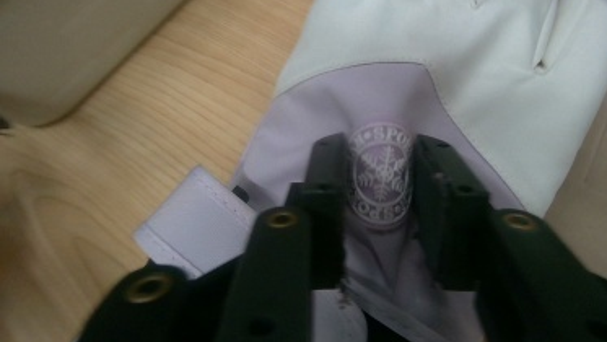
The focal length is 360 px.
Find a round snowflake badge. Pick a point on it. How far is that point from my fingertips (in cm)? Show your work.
Where the fingertips would meet: at (372, 170), depth ≈ 11.2 cm
Round snowflake badge: at (379, 176), depth ≈ 10.2 cm
Forward = object depth − fingertip depth = 10.2 − 11.2 = -1.0 cm
Right of the fingertips ≈ 0.1 cm
Down from the fingertips ≈ 0.1 cm
Distance = √(forward² + right² + down²) = √((-1.0)² + 0.1² + 0.1²) = 1.0 cm
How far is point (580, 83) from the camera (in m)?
0.14
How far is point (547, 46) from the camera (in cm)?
14.7
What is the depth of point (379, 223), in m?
0.10
